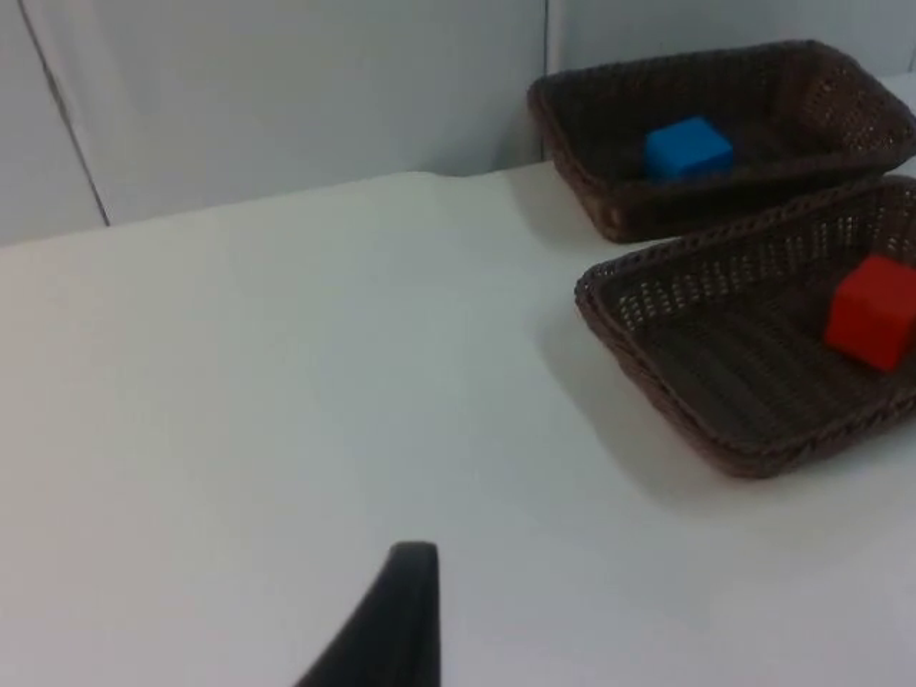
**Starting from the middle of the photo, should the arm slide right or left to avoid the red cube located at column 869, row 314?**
Left.

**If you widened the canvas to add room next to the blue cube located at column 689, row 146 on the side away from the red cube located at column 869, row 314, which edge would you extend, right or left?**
Left.

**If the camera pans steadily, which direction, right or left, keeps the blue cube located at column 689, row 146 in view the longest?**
Right.

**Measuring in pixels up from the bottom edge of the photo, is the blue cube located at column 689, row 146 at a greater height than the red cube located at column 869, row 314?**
Yes.

